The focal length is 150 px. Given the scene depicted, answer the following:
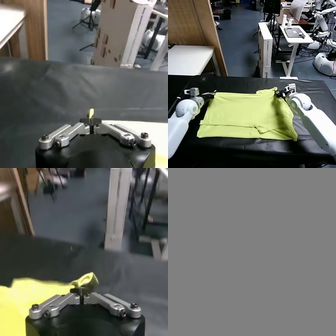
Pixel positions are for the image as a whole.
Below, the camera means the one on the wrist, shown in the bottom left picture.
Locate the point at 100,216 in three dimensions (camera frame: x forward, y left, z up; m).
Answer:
(2.687, -0.288, 0.630)

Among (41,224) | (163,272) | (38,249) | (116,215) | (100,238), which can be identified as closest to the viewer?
(163,272)

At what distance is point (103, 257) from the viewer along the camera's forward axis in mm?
399

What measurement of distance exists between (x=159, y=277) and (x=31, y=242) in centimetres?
35.8

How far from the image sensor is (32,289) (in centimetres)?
29.7

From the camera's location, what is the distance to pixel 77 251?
0.422 m

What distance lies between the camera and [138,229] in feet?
7.108

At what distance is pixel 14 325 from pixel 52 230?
2.120 metres

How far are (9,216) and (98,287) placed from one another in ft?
3.556

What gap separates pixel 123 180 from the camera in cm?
85.3

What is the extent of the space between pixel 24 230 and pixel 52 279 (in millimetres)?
978

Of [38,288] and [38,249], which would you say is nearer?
[38,288]

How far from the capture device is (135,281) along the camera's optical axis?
1.098ft

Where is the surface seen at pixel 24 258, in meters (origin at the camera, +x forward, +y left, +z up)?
(0.393, 0.161, -0.018)

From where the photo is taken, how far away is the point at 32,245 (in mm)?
447

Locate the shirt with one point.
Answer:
[86,279]

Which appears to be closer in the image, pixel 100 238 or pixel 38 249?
pixel 38 249

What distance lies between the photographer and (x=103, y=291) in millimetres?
310
